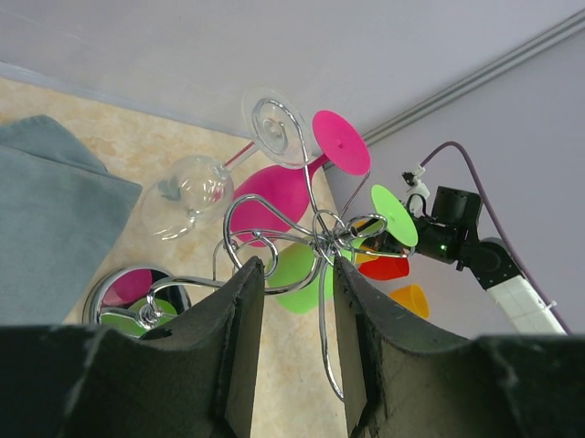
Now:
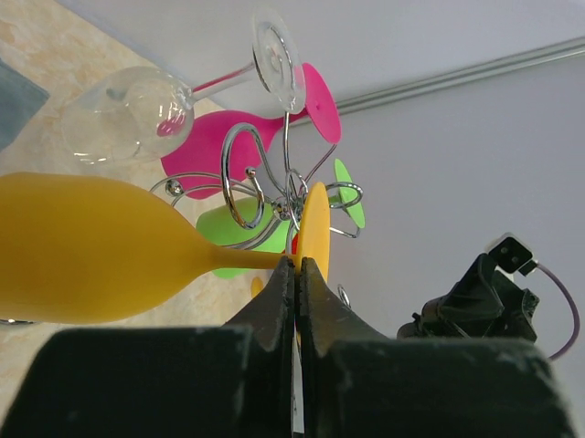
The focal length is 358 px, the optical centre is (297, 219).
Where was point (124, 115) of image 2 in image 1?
[178, 199]
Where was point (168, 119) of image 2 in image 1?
[211, 192]
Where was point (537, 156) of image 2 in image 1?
out of view
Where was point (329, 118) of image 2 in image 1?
[355, 151]
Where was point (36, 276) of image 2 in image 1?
hidden
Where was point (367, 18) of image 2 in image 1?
[401, 32]
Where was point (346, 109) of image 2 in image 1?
[411, 118]
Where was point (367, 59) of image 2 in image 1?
[416, 67]
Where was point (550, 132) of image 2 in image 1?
out of view
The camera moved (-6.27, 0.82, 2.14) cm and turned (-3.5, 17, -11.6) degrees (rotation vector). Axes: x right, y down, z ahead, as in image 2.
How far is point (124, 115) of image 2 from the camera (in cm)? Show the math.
Same point in image 1: (178, 199)
Lens distortion: small
Without the rotation = (178, 199) rotated by (3.5, -17, 11.6) degrees = (52, 132)
Parallax in x = 52 - 124 = -72 px
Pixels from centre = 52 - 297 = -245 px
Depth = (focal length * move right - pixels from centre * move ahead) / parallax = (358 * (-6.27) - (-245) * 2.14) / (-72) = (-2244.66 - (-524.3)) / (-72) = -1720.36 / (-72) = 23.9 cm
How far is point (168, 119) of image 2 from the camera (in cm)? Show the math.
Same point in image 1: (211, 192)
Lens distortion: small
Without the rotation = (211, 192) rotated by (3.5, -17, 11.6) degrees = (97, 134)
Parallax in x = 97 - 168 = -71 px
Pixels from centre = 97 - 297 = -200 px
Depth = (focal length * move right - pixels from centre * move ahead) / parallax = (358 * (-6.27) - (-200) * 2.14) / (-71) = (-2244.66 - (-428)) / (-71) = -1816.66 / (-71) = 25.6 cm
